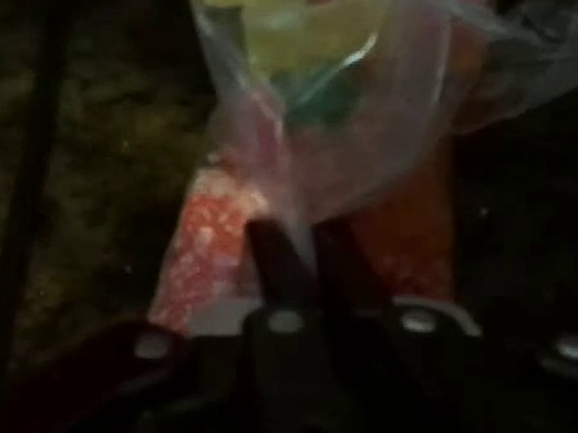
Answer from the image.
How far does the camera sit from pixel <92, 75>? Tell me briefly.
Relative to the camera, pixel <92, 75> sits at a depth of 0.220 meters.
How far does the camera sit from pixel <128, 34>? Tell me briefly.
Relative to the camera, pixel <128, 34> sits at a depth of 0.217 meters.
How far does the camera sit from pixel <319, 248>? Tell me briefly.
Relative to the camera, pixel <319, 248> sits at a depth of 0.160 meters.
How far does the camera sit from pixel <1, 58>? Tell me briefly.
Relative to the camera, pixel <1, 58> sits at a depth of 0.211 meters.
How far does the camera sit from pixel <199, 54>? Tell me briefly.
Relative to the camera, pixel <199, 54> sits at a depth of 0.225 meters.
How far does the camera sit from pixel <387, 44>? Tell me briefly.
Relative to the camera, pixel <387, 44> sits at a depth of 0.166 meters.
